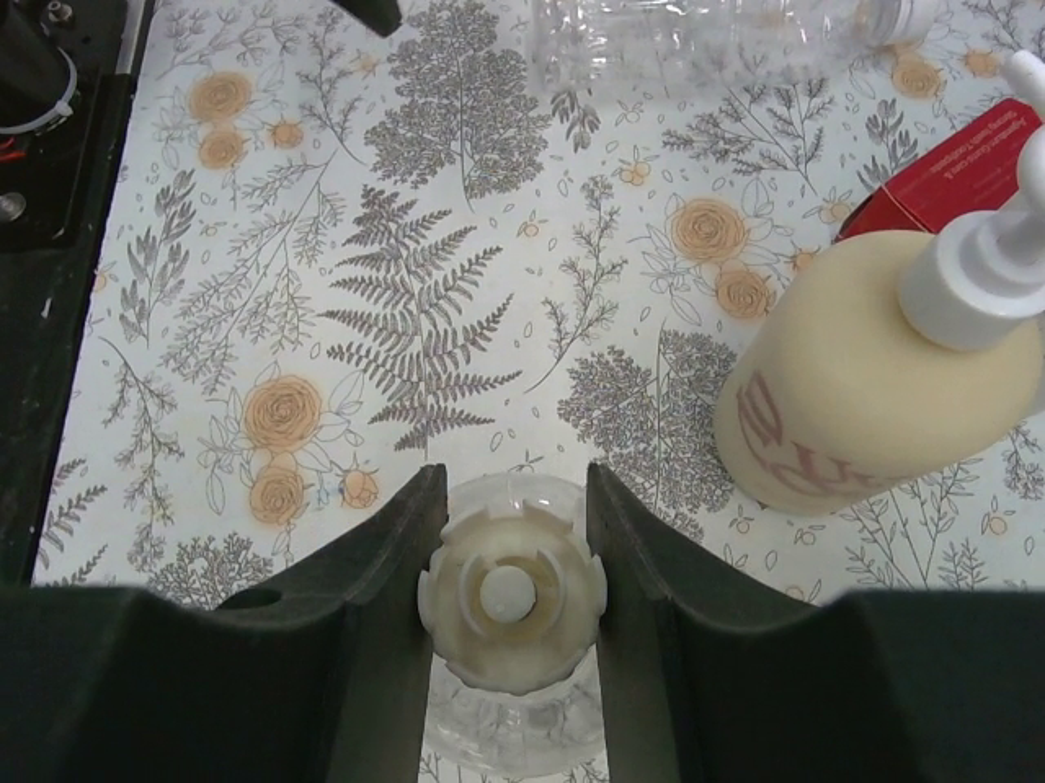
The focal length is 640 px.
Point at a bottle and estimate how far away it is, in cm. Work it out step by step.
Position in the image: (893, 362)
Edge pixels: (850, 238), (972, 452)
Apparent size = √((972 − 850)² + (452 − 238)²) = 246 px
Actual size ≈ 7.3 cm
Depth = focal length × actual size / apparent size = 640 × 7.3 / 246 = 19.0 cm
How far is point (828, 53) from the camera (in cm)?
37.3
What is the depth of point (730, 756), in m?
0.059
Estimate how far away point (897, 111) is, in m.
0.356
